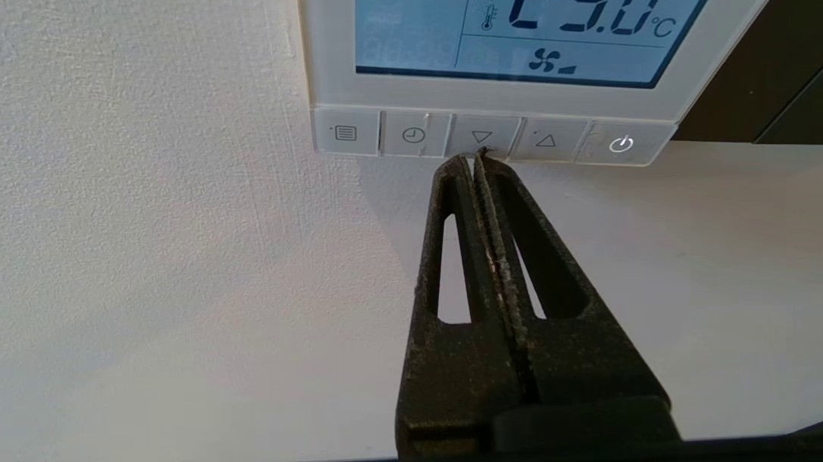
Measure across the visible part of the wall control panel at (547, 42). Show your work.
Real span ≈ 8.3 cm
Edge pixels: (305, 42), (737, 42)
Span in pixels = 737 - 305 = 432 px
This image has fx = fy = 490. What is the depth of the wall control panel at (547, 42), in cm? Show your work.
Depth = focal length × real span / span in pixels = 490 × 8.3 / 432 = 9.4 cm
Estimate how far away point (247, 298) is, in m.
0.20
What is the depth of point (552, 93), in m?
0.10
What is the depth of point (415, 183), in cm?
15.3
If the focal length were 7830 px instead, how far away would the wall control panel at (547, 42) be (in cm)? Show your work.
Depth = focal length × real span / span in pixels = 7830 × 8.3 / 432 = 150.4 cm
